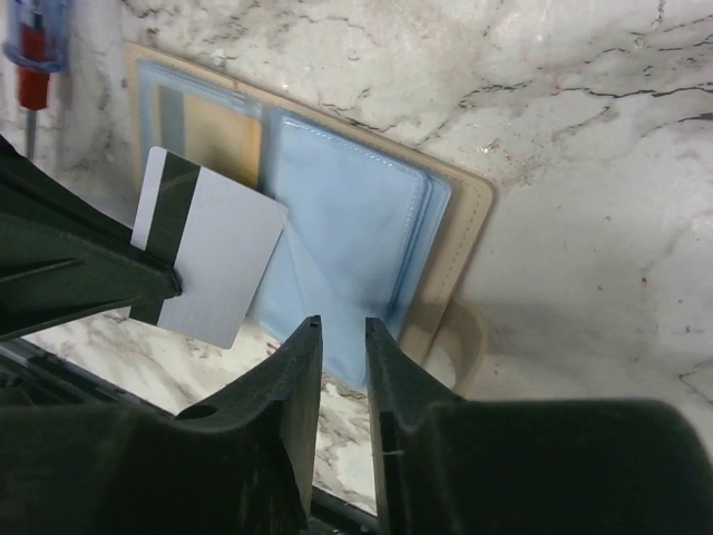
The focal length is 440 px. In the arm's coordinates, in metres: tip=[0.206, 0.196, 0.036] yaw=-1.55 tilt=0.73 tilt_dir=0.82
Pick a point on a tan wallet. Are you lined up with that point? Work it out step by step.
Tan wallet: at (443, 322)
Spot straight below the gripper: (366, 310)
Offset right in the image ≈ 0.027 m
Offset up in the image ≈ -0.001 m
Image right, in the arm's axes = (cos(yaw), sin(yaw)) = (cos(-1.55), sin(-1.55)) = (0.021, -1.000)
Image up, in the arm's axes = (-sin(yaw), cos(yaw)) = (1.000, 0.021)
Move = offset right · image right + offset up · image up = 0.027 · (0.021, -1.000) + (-0.001) · (1.000, 0.021) = (0.000, -0.027) m
Target = tip + move = (0.206, 0.196) + (0.000, -0.027) = (0.206, 0.169) m
Length of the move = √(0.000² + (-0.027)²) = 0.027 m
Lined up (within 0.02 m)? 0.027 ≥ 0.02, so no
